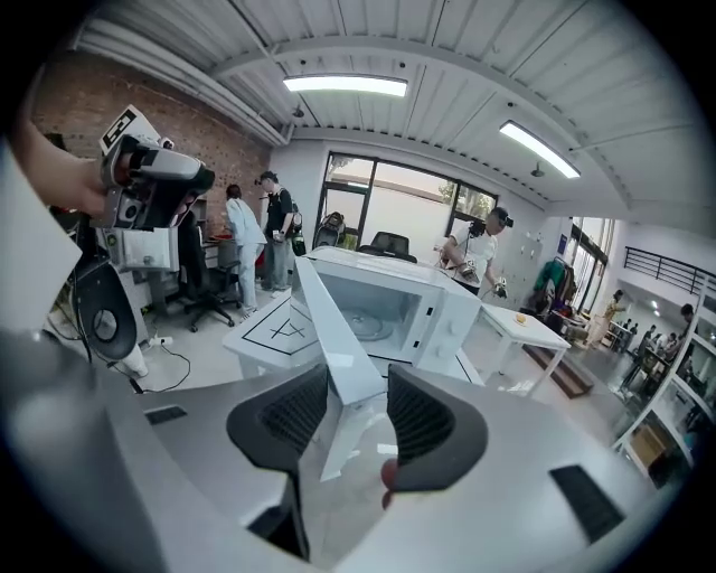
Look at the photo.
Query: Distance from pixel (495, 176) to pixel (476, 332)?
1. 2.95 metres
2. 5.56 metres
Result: 1. 2.95 metres
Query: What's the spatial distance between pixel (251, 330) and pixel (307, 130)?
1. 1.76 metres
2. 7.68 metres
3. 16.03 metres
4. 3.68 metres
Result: 4. 3.68 metres
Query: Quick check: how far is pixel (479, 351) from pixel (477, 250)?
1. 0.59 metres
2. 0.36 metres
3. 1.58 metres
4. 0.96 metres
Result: 3. 1.58 metres
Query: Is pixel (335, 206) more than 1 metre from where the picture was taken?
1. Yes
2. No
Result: 1. Yes
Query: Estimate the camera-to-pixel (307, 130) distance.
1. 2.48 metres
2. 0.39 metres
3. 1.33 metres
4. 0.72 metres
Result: 1. 2.48 metres
